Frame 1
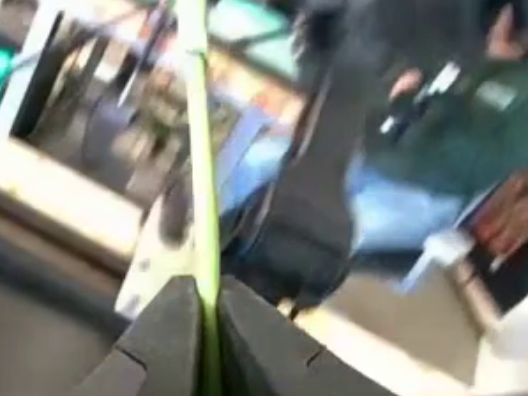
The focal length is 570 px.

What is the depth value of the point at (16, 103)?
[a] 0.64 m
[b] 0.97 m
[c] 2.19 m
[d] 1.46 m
[d]

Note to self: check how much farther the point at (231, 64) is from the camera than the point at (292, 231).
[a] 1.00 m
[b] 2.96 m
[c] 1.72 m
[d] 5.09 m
[a]

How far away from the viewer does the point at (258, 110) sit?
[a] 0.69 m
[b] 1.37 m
[b]

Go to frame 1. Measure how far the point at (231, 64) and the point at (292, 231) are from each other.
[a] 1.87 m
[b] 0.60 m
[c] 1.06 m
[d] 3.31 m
[c]

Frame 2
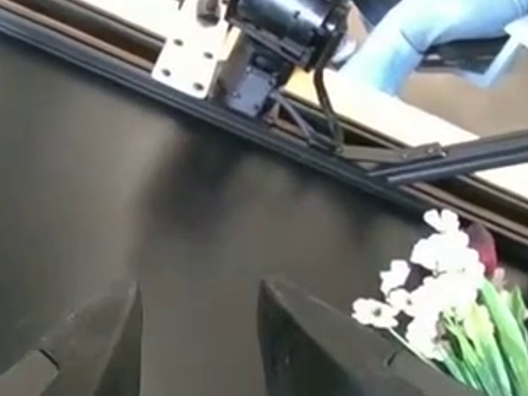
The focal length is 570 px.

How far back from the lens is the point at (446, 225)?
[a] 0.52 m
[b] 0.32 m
[a]

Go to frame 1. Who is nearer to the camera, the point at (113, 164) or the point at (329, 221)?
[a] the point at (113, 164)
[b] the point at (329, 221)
[b]

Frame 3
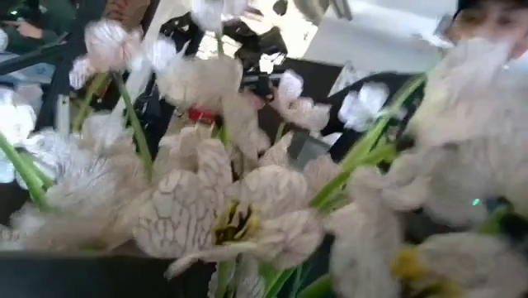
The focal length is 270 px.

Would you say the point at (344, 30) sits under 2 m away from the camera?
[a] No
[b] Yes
[a]

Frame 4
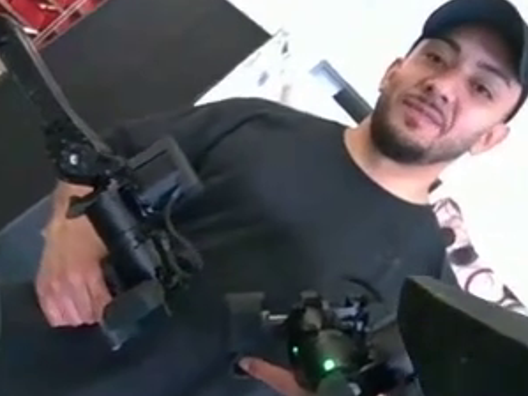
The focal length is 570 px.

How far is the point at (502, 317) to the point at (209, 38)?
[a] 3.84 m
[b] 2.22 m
[b]

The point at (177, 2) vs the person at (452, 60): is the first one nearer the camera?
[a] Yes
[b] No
[b]

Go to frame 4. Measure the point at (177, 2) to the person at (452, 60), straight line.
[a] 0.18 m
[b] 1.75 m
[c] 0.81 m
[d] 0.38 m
[b]

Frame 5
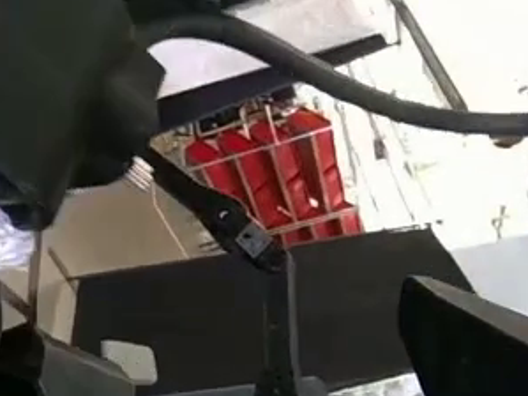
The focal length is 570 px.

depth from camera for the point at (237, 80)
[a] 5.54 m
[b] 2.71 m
[b]

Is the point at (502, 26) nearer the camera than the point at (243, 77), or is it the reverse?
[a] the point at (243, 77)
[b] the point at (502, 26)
[a]

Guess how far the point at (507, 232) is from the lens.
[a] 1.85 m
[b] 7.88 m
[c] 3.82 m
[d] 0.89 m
[c]

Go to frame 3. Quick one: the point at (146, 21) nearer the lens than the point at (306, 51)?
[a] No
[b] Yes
[b]

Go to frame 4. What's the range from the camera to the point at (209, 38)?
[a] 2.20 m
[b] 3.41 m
[a]

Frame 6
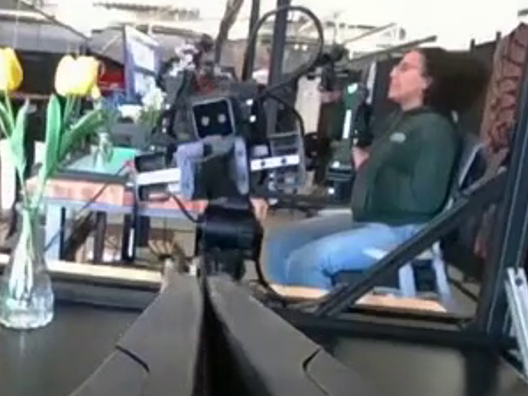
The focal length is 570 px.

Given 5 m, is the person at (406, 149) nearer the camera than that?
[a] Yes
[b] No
[a]

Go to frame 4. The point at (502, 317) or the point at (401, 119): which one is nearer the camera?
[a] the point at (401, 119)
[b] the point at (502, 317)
[b]

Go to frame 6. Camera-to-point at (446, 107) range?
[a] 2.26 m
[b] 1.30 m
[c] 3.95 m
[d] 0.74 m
[a]

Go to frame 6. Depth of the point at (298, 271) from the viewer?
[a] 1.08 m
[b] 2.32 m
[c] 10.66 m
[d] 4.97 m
[b]

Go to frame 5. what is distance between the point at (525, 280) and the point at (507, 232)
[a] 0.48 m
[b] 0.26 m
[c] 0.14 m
[a]

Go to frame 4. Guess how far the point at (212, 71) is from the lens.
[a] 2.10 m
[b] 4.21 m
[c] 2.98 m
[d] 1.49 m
[a]

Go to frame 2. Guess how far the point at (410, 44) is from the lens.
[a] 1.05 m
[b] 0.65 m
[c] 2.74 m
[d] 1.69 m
[d]

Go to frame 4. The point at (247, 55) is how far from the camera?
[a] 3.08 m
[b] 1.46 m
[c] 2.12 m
[c]

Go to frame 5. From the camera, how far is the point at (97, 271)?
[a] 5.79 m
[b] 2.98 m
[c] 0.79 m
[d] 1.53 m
[b]

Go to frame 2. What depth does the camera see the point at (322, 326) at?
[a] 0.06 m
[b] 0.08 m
[b]

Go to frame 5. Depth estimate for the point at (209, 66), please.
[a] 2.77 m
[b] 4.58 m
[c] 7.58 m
[a]

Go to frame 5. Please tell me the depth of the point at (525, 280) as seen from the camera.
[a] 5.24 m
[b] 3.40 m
[b]

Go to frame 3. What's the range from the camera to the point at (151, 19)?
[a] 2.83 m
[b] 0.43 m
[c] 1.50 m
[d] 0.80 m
[a]

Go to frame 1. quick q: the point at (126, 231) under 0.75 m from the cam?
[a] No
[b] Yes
[b]

